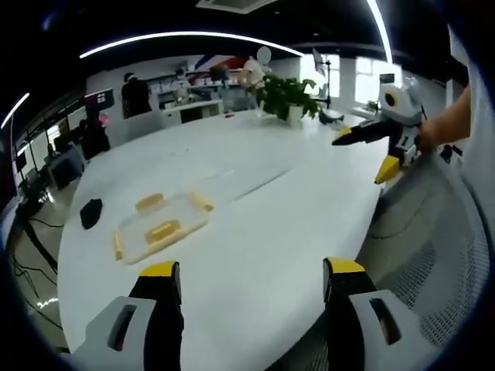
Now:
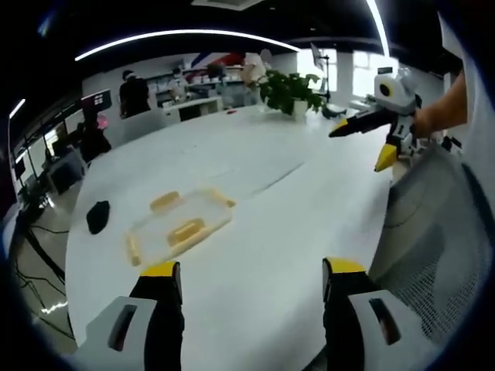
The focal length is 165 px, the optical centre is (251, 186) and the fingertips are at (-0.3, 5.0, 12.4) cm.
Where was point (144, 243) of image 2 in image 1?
[128, 240]
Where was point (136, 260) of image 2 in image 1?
[119, 255]
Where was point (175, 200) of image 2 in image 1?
[160, 202]
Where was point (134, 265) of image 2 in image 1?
[117, 259]
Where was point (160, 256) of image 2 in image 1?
[140, 253]
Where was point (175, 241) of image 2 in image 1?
[153, 240]
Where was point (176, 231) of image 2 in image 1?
[153, 231]
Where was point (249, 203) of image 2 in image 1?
[229, 208]
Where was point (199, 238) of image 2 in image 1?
[175, 238]
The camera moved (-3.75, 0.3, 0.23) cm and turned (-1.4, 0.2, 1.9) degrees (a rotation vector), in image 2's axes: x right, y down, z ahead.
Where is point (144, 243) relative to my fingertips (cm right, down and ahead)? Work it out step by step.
Same point in image 1: (128, 240)
Lens distortion: too large to triangulate
Depth ≈ 21.9 cm
Right of the camera ≈ -17.8 cm
Down from the camera ≈ 9.5 cm
Offset = (right, down, depth) - fingertips = (-17.8, 9.5, 21.9) - (-0.3, 5.0, 12.4) = (-17.5, 4.5, 9.5) cm
Between the fingers? no
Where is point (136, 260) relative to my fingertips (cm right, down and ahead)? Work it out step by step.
Same point in image 1: (119, 255)
Lens distortion: too large to triangulate
Depth ≈ 17.9 cm
Right of the camera ≈ -16.9 cm
Down from the camera ≈ 10.9 cm
Offset = (right, down, depth) - fingertips = (-16.9, 10.9, 17.9) - (-0.3, 5.0, 12.4) = (-16.6, 5.9, 5.5) cm
Between the fingers? no
